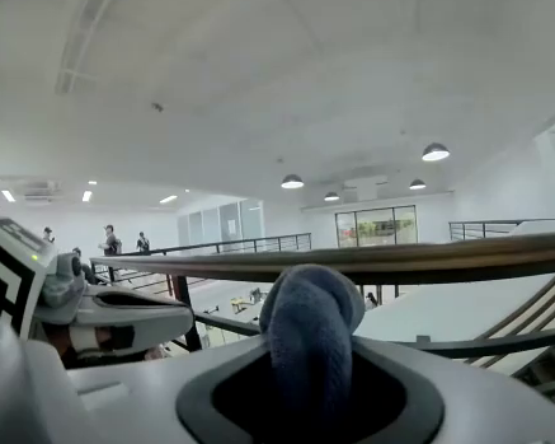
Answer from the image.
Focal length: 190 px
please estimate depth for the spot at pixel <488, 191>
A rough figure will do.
9 feet
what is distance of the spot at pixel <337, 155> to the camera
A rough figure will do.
18 feet
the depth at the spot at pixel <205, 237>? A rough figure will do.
25 feet
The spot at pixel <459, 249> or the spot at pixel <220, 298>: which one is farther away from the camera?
the spot at pixel <220, 298>
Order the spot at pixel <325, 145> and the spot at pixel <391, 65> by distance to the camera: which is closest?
the spot at pixel <391, 65>
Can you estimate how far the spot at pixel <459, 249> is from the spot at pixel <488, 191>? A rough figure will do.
16 feet
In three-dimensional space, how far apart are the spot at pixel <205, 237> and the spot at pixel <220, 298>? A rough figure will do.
14 feet
